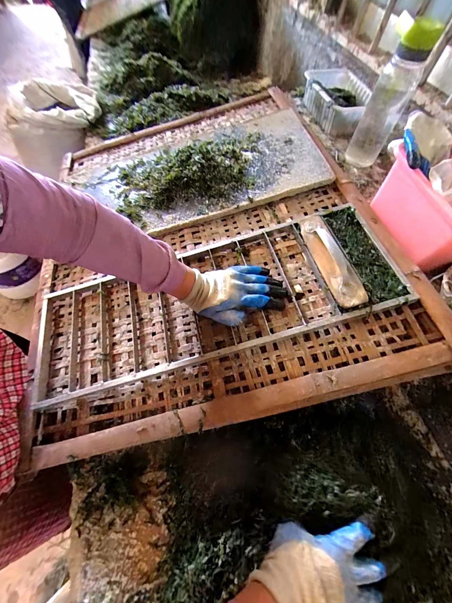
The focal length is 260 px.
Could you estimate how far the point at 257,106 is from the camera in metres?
0.85

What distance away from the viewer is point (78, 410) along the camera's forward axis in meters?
0.47

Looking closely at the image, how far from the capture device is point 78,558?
1.330ft

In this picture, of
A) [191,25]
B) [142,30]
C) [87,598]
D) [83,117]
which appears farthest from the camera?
[142,30]

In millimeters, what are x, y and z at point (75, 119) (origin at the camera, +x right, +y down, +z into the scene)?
(-627, -754, 1067)

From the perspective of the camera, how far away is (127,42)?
5.144ft

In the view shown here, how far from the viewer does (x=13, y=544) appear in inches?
18.27

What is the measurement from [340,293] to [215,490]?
15.62 inches

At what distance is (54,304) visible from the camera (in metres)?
0.60

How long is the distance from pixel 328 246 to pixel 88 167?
0.87 metres

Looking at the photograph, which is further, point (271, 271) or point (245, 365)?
point (271, 271)

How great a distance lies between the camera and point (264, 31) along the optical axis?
135.5 centimetres

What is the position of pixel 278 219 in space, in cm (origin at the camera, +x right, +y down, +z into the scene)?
(12.3, -19.4, 60.7)

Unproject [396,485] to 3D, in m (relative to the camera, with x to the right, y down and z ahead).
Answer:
(0.278, 0.300, 0.418)

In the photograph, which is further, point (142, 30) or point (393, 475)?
point (142, 30)

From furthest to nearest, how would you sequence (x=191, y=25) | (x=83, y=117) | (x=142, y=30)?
(x=142, y=30), (x=191, y=25), (x=83, y=117)

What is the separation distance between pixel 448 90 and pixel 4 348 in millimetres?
1053

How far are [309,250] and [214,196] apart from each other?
286 mm

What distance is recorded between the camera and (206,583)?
352 mm

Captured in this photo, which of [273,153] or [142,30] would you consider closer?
[273,153]

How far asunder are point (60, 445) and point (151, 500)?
0.602 feet

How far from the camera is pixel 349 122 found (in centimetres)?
78.9

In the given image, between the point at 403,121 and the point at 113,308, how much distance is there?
90.0cm
